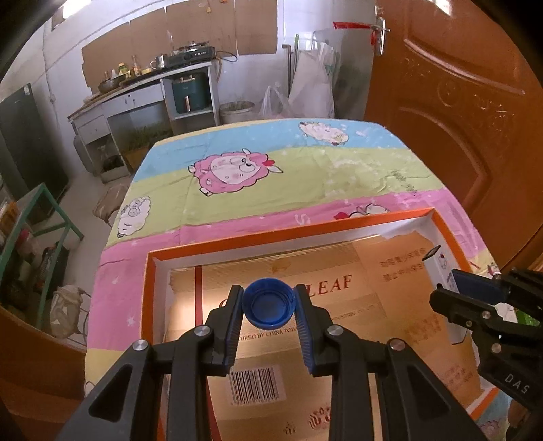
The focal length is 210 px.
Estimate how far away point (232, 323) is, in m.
0.087
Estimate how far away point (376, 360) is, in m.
0.062
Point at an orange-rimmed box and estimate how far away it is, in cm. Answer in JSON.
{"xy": [237, 240], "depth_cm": 16.7}
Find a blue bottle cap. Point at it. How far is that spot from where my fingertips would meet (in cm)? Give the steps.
Where the fingertips would meet: pixel (269, 291), depth ≈ 13.1 cm
Blue bottle cap: pixel (268, 303), depth ≈ 11.5 cm
Ahead = object depth - fingertip depth = 11.5 - 13.1 = -1.6 cm
Right of the fingertips ≈ 0.0 cm
Down from the fingertips ≈ 0.3 cm
Distance = √(ahead² + right² + down²) = √((-1.6)² + 0.0² + 0.3²) = 1.6 cm
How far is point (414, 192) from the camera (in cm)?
25.2
